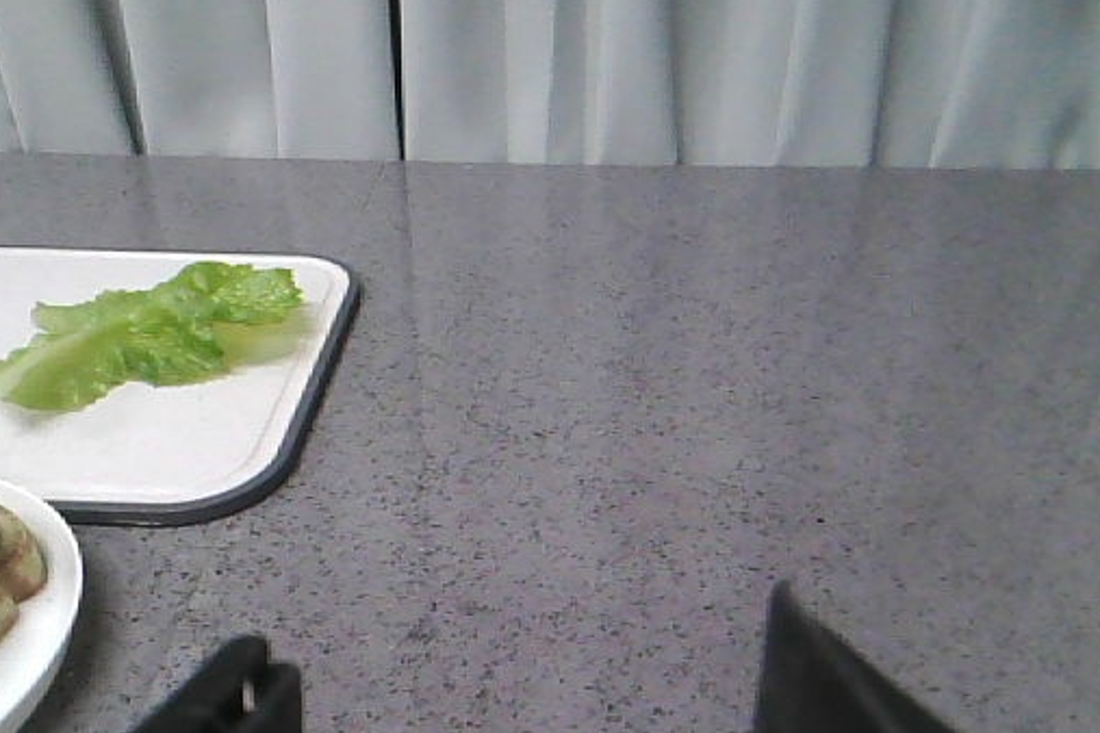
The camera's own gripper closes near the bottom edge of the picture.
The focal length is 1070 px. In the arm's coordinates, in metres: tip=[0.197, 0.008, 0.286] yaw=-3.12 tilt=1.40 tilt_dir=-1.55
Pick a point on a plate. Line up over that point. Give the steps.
Plate: at (14, 677)
Spot straight below the gripper: below the picture
Gap right in the picture ≈ -0.165 m
Gap up in the picture ≈ 0.168 m
Picture right, in the arm's axes = (cos(yaw), sin(yaw)) = (cos(-3.12), sin(-3.12)) = (-1.000, -0.022)
Picture up, in the arm's axes = (-sin(yaw), cos(yaw)) = (0.022, -1.000)
Move = gap right × picture right + gap up × picture up = -0.165 × (-1.000, -0.022) + 0.168 × (0.022, -1.000) = (0.169, -0.164) m
New position = tip + move = (0.197, 0.008) + (0.169, -0.164) = (0.366, -0.156) m
Length of the move = √(0.169² + (-0.164)²) = 0.235 m
Already lined up (within 0.02 m)? 0.235 ≥ 0.02, so no
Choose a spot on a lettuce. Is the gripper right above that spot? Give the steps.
Lettuce: at (183, 330)
Spot straight below the gripper: below the picture
Gap right in the picture ≈ -0.162 m
Gap up in the picture ≈ 0.376 m
Picture right, in the arm's axes = (cos(yaw), sin(yaw)) = (cos(-3.12), sin(-3.12)) = (-1.000, -0.022)
Picture up, in the arm's axes = (-sin(yaw), cos(yaw)) = (0.022, -1.000)
Move = gap right × picture right + gap up × picture up = -0.162 × (-1.000, -0.022) + 0.376 × (0.022, -1.000) = (0.170, -0.372) m
New position = tip + move = (0.197, 0.008) + (0.170, -0.372) = (0.367, -0.364) m
Length of the move = √(0.170² + (-0.372)²) = 0.409 m
Lined up (within 0.02 m)? 0.409 ≥ 0.02, so no
